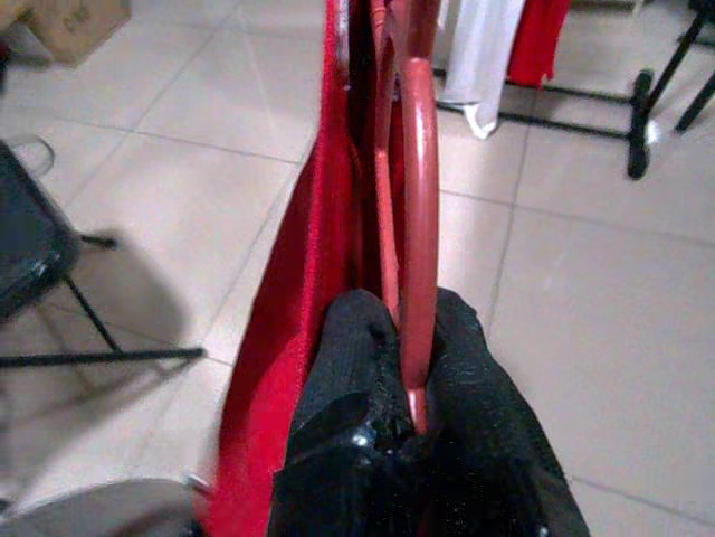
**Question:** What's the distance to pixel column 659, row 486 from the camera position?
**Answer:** roughly 70.8 centimetres

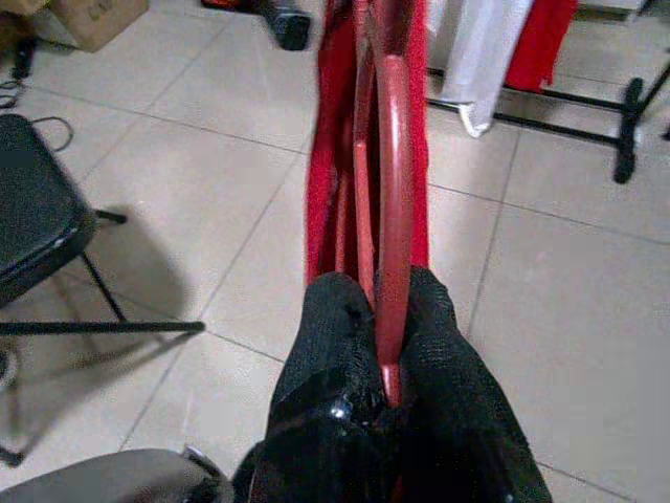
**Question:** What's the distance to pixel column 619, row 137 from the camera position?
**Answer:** roughly 102.7 centimetres

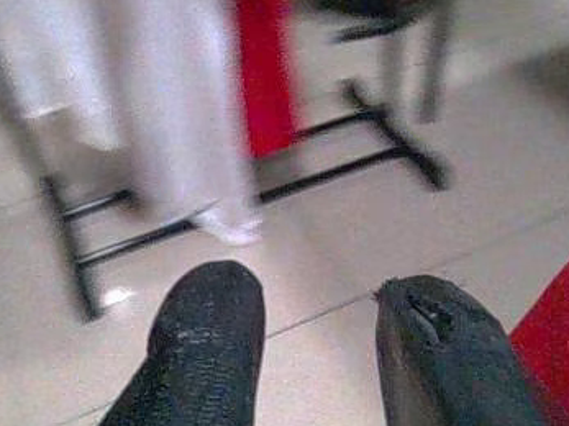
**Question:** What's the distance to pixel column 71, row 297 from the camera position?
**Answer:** roughly 103.5 centimetres

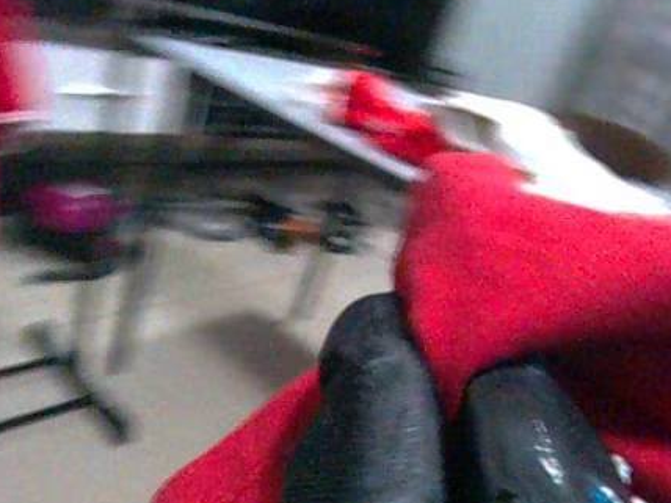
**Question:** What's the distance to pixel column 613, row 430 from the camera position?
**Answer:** roughly 8.1 centimetres

